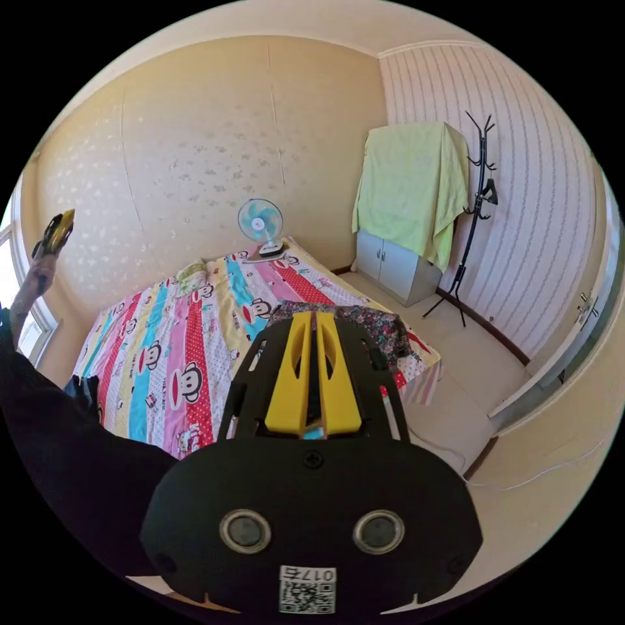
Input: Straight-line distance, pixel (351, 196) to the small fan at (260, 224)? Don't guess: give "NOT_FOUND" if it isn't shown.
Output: 103.4cm
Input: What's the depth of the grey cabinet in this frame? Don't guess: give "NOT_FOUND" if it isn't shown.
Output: 150.1cm
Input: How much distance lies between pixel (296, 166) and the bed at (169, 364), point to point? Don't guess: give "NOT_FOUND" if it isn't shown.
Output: 161.9cm
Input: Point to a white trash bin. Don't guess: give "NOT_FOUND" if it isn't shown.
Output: NOT_FOUND
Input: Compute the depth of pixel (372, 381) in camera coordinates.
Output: 7.3cm
